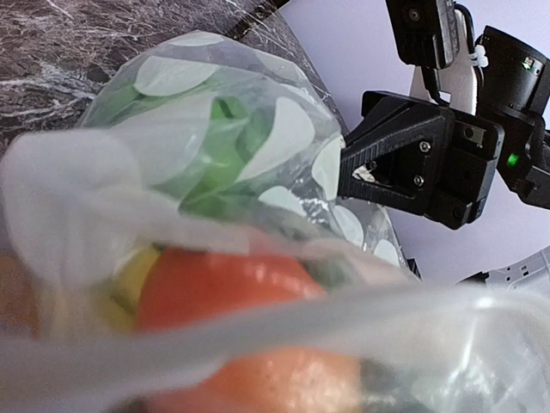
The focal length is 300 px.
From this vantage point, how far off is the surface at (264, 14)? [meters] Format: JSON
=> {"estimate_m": 0.469}
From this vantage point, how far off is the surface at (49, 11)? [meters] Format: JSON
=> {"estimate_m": 0.129}
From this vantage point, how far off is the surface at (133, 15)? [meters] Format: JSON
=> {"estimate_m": 0.194}
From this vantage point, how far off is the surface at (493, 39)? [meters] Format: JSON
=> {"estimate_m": 0.153}
